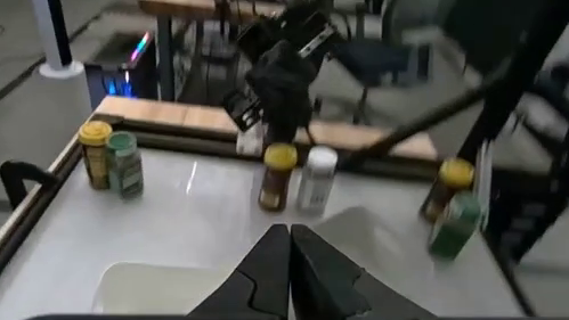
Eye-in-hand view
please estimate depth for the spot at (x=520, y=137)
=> Estimated at 2815 mm.
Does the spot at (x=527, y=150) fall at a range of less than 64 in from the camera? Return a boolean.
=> False
